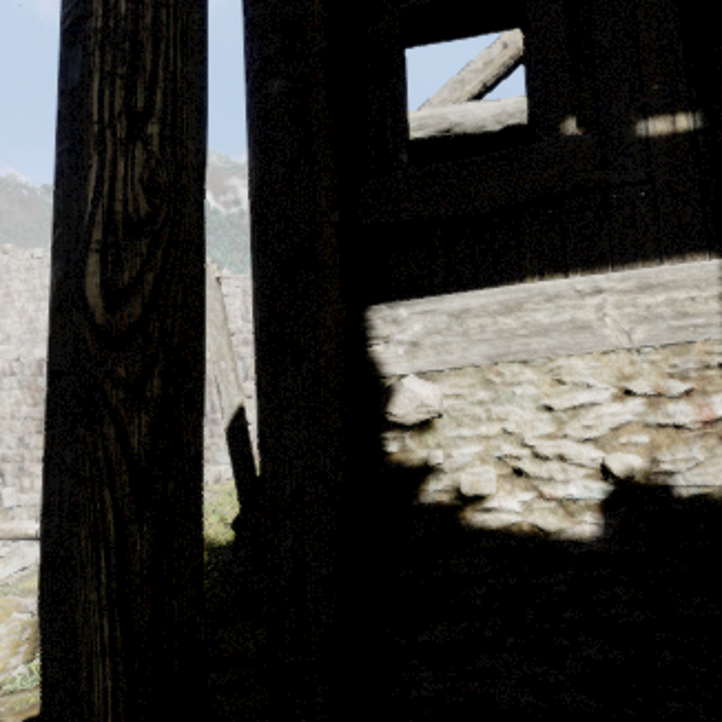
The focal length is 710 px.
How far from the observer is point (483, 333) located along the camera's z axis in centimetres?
393

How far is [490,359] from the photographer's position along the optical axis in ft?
12.8

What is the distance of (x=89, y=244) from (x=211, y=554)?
1179 centimetres

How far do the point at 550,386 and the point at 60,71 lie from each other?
2.76 m

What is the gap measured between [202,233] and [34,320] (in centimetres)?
3303

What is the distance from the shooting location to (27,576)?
45.5 feet

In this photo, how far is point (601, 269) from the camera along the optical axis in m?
3.88

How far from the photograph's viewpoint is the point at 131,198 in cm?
194

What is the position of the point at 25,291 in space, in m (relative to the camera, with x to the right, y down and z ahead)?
(-15.19, -2.97, 32.35)

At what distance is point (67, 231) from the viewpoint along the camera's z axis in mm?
1938

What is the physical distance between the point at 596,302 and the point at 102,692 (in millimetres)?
3071

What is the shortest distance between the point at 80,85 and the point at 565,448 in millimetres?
2875

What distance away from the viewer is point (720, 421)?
12.0 ft

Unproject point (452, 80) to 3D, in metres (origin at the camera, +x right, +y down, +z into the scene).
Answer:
(1.11, -3.35, 9.05)

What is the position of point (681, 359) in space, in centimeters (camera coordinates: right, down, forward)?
(167, 2, 374)

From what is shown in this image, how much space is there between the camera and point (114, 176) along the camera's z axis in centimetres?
194

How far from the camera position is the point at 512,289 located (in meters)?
3.92
